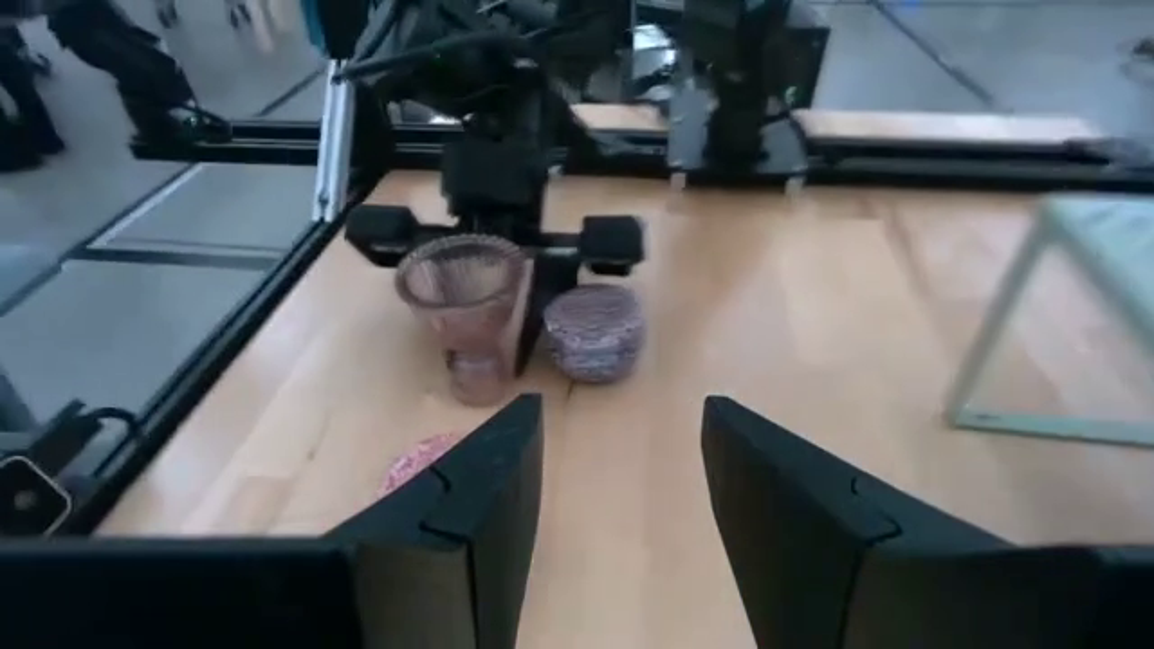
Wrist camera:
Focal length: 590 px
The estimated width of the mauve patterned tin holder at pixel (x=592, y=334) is 60 mm.
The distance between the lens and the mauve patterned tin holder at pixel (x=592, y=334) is 347 mm.
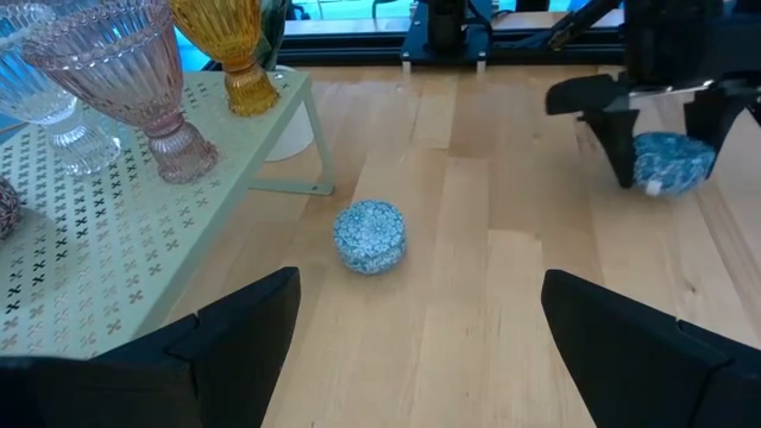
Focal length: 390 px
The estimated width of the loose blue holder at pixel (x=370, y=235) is 61 mm.
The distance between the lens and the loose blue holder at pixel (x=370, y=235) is 319 mm.
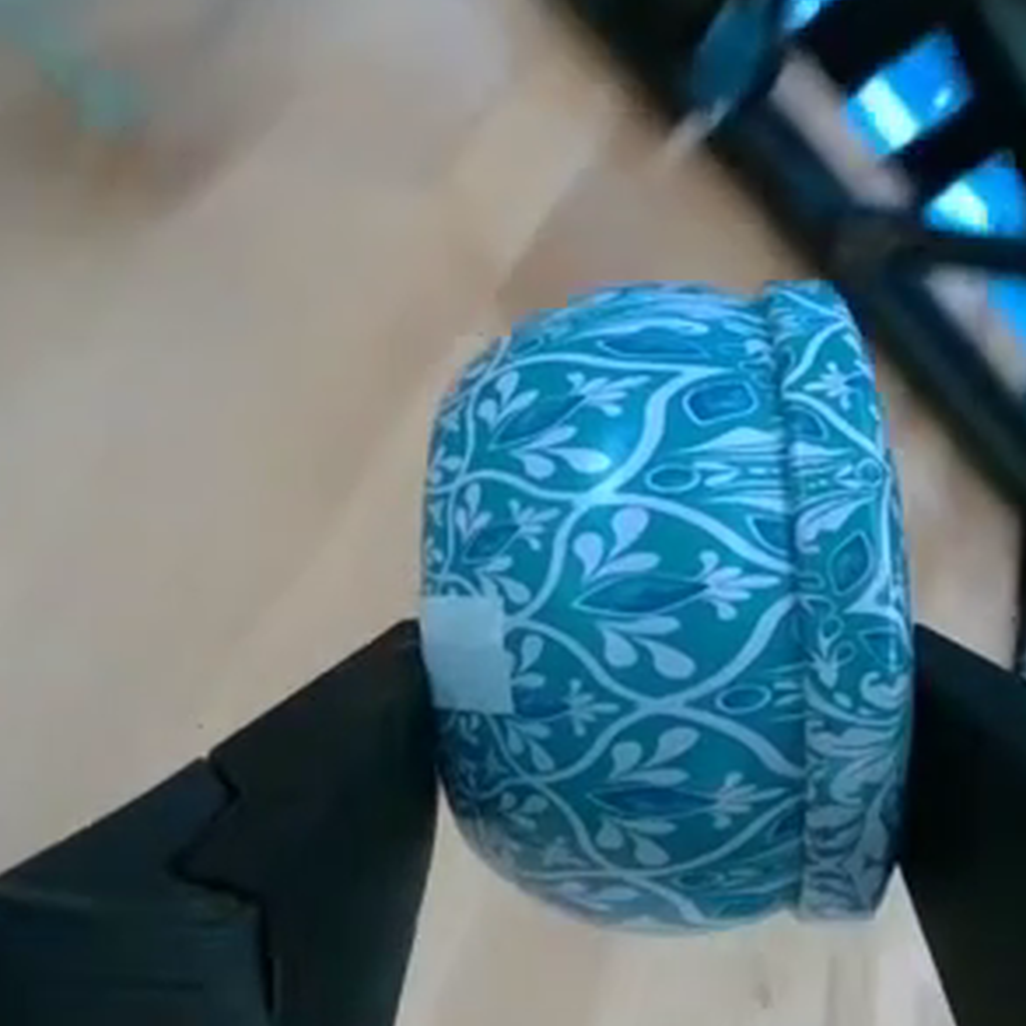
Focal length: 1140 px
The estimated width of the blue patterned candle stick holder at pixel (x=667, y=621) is 38 mm.
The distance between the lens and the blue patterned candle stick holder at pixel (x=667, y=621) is 85 mm.
